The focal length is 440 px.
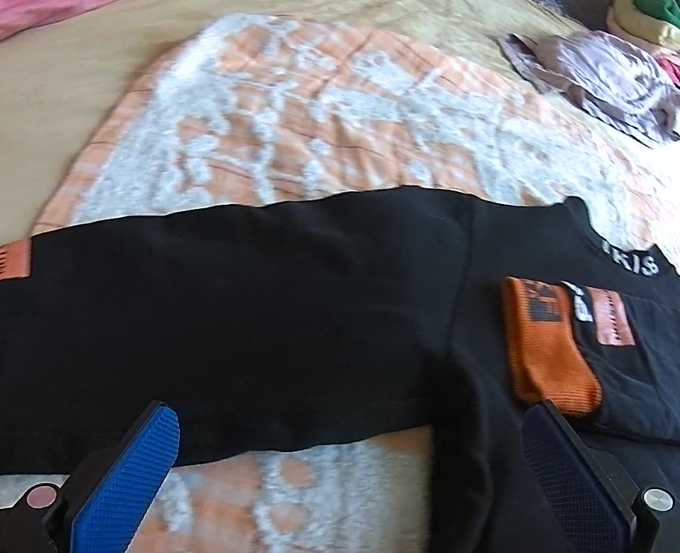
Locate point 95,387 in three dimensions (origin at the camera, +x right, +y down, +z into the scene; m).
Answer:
(-0.106, 0.047, 0.165)

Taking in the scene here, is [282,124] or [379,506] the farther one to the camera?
[282,124]

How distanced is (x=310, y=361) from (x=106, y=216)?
0.146 metres

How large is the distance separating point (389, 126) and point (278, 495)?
1.021ft

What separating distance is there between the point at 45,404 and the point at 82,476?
0.111 meters

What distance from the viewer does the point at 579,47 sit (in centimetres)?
65.0

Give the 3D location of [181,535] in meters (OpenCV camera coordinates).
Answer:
(-0.064, 0.103, 0.144)

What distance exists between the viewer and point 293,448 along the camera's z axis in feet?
0.588

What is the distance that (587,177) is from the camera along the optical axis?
440 millimetres

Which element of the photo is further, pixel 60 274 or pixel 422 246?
pixel 422 246

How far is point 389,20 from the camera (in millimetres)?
592

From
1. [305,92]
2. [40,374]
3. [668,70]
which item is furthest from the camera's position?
[668,70]

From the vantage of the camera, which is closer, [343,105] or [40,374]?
[40,374]

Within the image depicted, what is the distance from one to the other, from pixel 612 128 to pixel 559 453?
76.6 centimetres

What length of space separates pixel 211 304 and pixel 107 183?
11.6cm

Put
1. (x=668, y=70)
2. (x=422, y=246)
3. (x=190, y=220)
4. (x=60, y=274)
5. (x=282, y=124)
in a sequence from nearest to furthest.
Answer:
(x=60, y=274) → (x=190, y=220) → (x=422, y=246) → (x=282, y=124) → (x=668, y=70)

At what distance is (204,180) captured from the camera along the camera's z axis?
263 mm

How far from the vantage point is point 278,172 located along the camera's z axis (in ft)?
0.932

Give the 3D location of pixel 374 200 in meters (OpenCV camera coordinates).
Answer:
(0.022, -0.048, 0.271)

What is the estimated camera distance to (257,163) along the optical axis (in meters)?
0.284

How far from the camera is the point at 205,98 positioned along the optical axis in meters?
0.321

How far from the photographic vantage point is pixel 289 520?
0.162 meters

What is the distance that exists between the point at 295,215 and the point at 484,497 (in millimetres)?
179
